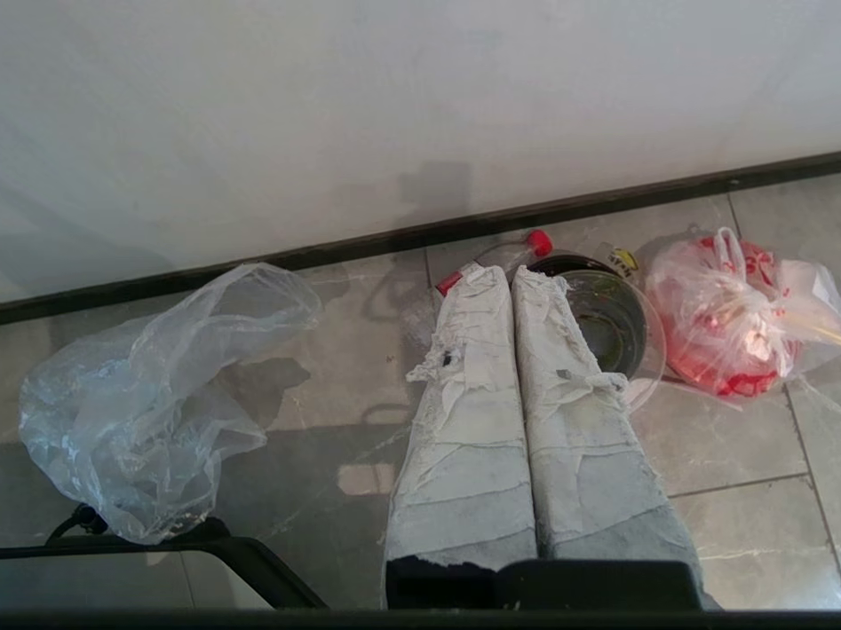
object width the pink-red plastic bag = 0.19 m
